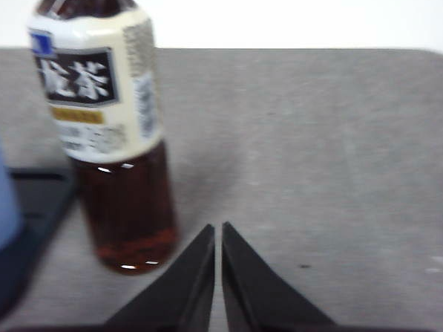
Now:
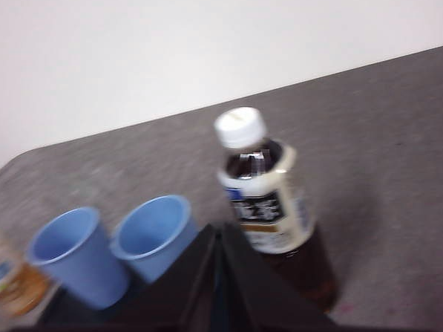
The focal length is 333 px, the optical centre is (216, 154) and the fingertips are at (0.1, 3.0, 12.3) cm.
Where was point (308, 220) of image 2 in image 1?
[151, 125]
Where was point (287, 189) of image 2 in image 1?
[125, 56]
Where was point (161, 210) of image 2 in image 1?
out of view
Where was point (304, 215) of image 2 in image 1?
[148, 110]
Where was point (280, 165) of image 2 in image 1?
[121, 15]
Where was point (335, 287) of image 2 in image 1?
[175, 239]
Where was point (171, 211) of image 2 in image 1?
out of view
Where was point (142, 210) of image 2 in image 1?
out of view
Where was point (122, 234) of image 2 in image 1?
out of view
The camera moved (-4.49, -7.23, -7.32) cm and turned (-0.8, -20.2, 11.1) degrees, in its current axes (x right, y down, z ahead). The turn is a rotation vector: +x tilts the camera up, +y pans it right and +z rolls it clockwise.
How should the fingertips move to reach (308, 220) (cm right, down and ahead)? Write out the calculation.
Same point in image 1: (151, 125)
Lens distortion: small
Without the rotation = (151, 125) rotated by (0.8, 20.2, -11.1) degrees = (264, 122)
Shift in y = 122 - 220 = -98 px
Pixels from centre = 122 - 154 = -32 px
Depth = (focal length · move down - pixels from centre · move ahead) / shift = (333 · (-7.23) - (-32) · (-7.32)) / (-98) = (-2407.59 - 234.24) / (-98) = -2641.83 / (-98) = 27.0 cm
Right of the camera = (x - centre x) · depth / focal length = (308 - 216) · 27.0 / 333 = 7.5 cm
Down from the camera = (y - centre y) · depth / focal length = (220 - 154) · 27.0 / 333 = 5.4 cm
Offset = (right, down, depth) - fingertips = (7.5, 5.4, 27.0) - (0.1, 3.0, 12.3) = (7.4, 2.4, 14.7) cm
Would closing now pinch that exact spot? no
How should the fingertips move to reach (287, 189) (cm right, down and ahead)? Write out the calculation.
Same point in image 1: (125, 56)
Lens distortion: small
Without the rotation = (125, 56) rotated by (0.8, 20.2, -11.1) degrees = (227, 63)
Shift in y = 63 - 189 = -126 px
Pixels from centre = 63 - 154 = -91 px
Depth = (focal length · move down - pixels from centre · move ahead) / shift = (333 · (-7.23) - (-91) · (-7.32)) / (-126) = (-2407.59 - 666.12) / (-126) = -3073.71 / (-126) = 24.4 cm
Right of the camera = (x - centre x) · depth / focal length = (287 - 216) · 24.4 / 333 = 5.2 cm
Down from the camera = (y - centre y) · depth / focal length = (189 - 154) · 24.4 / 333 = 2.6 cm
Offset = (right, down, depth) - fingertips = (5.2, 2.6, 24.4) - (0.1, 3.0, 12.3) = (5.1, -0.4, 12.1) cm
Would closing now pinch that exact spot? no
